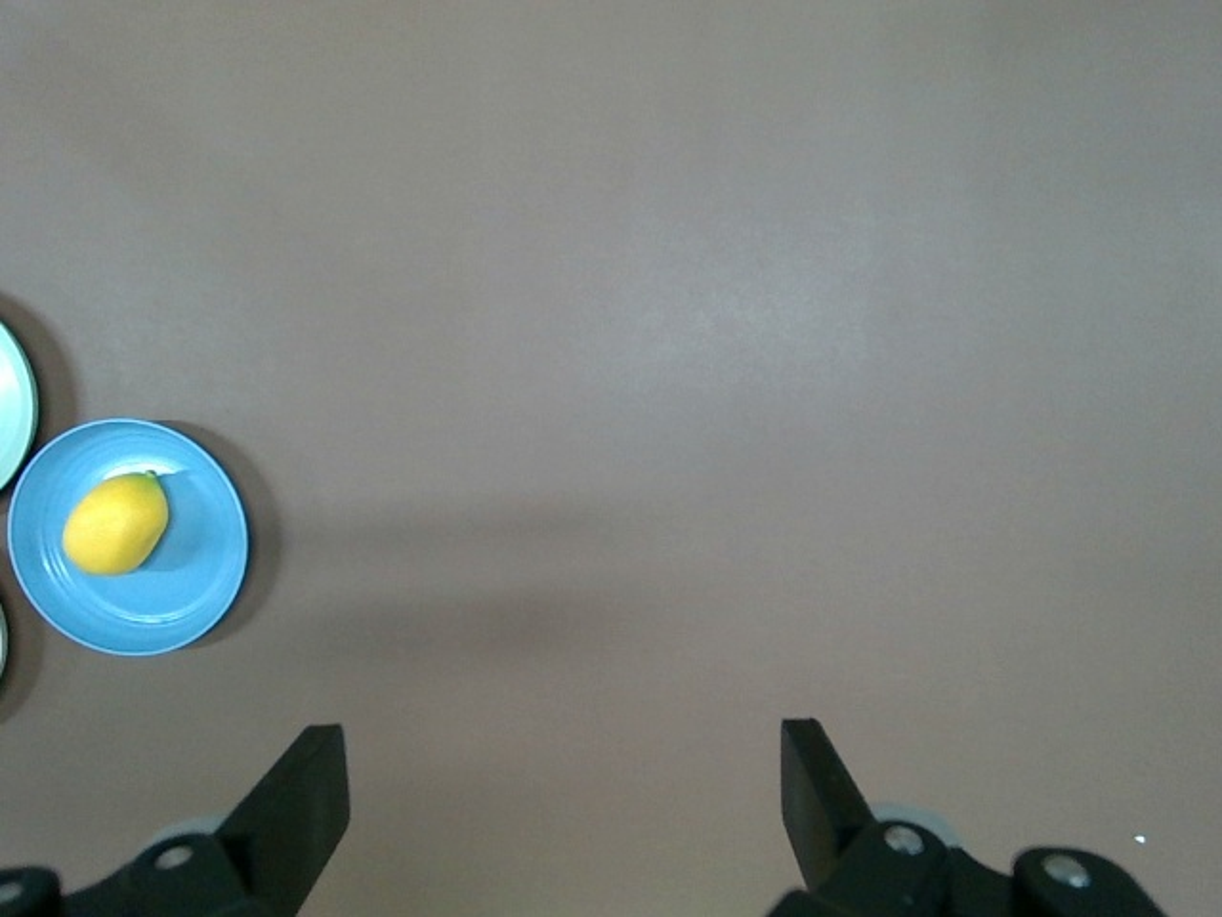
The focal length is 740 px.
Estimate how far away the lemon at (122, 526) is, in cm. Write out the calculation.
Actual size ≈ 6.2 cm
Opposite edges: (89, 493), (148, 552)
Apparent size = √((148 − 89)² + (552 − 493)²) = 83 px
Distance from the camera = focal length × actual size ÷ apparent size = 740 × 6.2 ÷ 83 = 55.3 cm
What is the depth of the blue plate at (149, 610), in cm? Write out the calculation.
Actual size ≈ 19.5 cm
Opposite edges: (127, 419), (127, 654)
Apparent size = 654 − 419 = 235 px
Distance from the camera = focal length × actual size ÷ apparent size = 740 × 19.5 ÷ 235 = 61.4 cm
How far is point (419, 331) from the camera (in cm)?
60.2
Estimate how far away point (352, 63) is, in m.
0.58
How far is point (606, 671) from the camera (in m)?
0.63
